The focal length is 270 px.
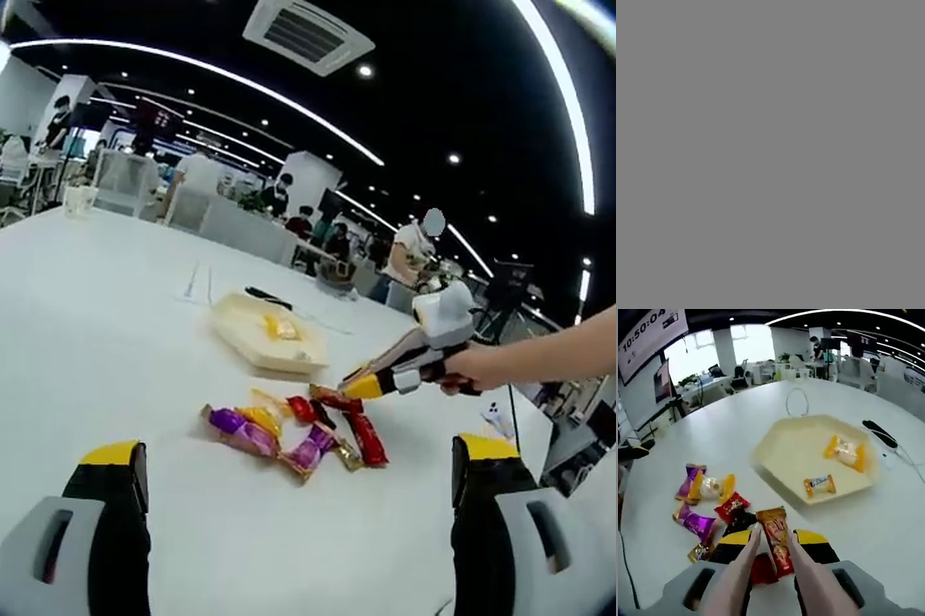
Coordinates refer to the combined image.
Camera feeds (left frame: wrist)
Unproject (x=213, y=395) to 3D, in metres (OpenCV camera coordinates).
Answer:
(-0.102, 0.095, 0.271)

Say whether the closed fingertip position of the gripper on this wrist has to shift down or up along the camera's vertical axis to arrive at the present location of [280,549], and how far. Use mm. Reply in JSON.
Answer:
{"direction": "down", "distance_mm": 123}

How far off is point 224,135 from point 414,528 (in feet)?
22.494

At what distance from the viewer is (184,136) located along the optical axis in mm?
4925

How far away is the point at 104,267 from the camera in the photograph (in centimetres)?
39.5

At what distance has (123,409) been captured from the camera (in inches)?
7.43

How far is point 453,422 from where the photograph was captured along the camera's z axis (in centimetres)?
48.4

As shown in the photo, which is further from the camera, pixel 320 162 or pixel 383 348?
pixel 320 162

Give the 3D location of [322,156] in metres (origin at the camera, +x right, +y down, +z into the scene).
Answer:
(0.354, -3.303, 5.240)

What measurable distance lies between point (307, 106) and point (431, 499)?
14.343 ft

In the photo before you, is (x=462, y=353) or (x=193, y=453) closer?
(x=193, y=453)

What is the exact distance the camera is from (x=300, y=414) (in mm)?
296

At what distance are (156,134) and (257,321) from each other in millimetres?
2741

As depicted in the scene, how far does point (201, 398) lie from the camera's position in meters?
0.258

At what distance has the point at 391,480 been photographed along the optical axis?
262 millimetres

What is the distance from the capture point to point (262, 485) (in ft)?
0.633

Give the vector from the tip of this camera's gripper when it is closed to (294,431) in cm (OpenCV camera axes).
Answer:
(-0.5, 8.3, 15.6)

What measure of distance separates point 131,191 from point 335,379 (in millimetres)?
2004

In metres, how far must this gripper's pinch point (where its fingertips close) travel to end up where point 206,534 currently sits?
0.117

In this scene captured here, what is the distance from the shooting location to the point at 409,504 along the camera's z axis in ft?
0.757

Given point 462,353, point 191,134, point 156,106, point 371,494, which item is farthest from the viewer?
point 191,134

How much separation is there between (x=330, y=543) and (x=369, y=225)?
19.261 feet

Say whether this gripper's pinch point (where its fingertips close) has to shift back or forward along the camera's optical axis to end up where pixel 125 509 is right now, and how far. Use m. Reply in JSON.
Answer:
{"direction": "back", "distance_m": 0.073}

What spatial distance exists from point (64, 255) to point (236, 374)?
410mm

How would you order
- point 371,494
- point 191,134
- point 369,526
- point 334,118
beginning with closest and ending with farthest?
point 369,526
point 371,494
point 334,118
point 191,134

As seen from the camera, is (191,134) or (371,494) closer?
(371,494)

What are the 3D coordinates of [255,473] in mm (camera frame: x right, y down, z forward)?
(-45, 144, 203)
